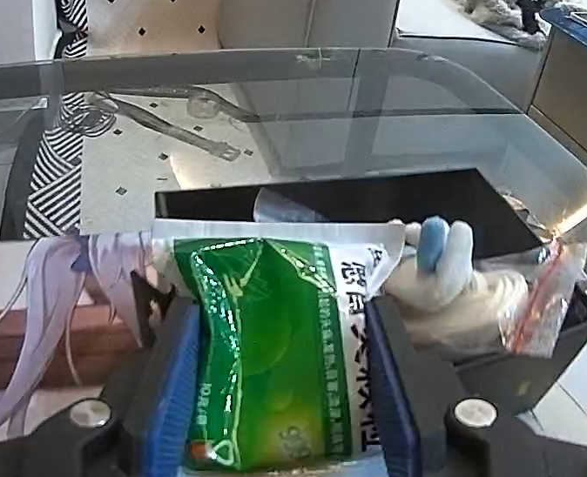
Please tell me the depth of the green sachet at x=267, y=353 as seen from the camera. 11.9 centimetres.
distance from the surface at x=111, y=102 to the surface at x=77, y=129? 6.5 centimetres.
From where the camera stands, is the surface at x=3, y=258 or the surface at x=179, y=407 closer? The surface at x=179, y=407.
